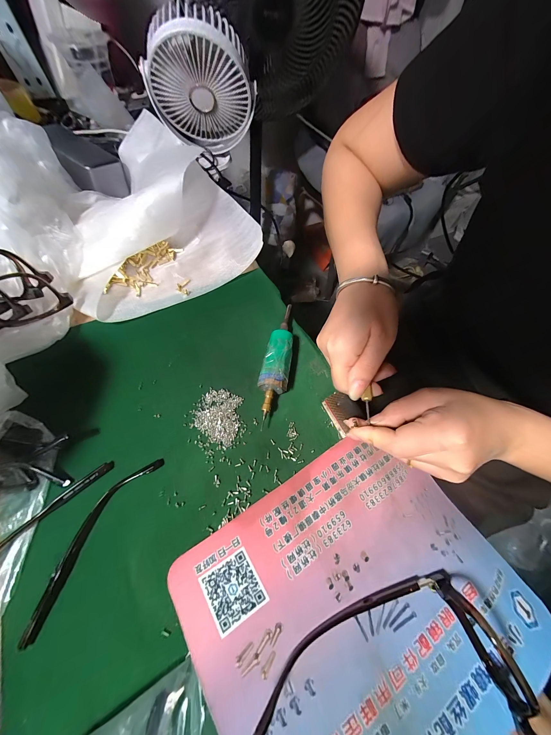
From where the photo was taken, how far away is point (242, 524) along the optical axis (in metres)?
0.19

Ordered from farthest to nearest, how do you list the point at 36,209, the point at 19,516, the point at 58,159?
the point at 58,159 > the point at 36,209 > the point at 19,516

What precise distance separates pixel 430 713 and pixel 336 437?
181mm

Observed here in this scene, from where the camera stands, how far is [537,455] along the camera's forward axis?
18.6 centimetres

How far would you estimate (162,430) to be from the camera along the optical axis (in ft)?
0.76

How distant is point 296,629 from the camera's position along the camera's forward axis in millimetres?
171

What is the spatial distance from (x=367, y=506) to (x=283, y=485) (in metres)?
0.07

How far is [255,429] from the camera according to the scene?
0.24 m

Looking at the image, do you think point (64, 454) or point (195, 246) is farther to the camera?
point (195, 246)

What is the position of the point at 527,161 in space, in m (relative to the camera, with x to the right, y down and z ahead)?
(0.232, -0.189, 0.224)

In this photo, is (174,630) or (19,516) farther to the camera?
(19,516)

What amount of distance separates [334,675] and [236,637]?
7.0 centimetres

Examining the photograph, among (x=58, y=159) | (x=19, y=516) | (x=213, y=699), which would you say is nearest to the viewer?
(x=213, y=699)

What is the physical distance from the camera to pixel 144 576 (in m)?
0.18

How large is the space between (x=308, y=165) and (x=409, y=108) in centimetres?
94.4

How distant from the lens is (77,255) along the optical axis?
0.998ft

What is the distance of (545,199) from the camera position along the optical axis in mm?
234

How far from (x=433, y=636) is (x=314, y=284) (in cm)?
129.4

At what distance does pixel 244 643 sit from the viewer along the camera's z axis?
0.550ft

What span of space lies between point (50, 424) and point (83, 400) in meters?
0.03

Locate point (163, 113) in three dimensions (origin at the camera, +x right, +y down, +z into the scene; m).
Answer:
(-0.184, -0.416, 0.399)

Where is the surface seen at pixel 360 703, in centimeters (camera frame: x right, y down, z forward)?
(5.5, 21.9, 15.8)
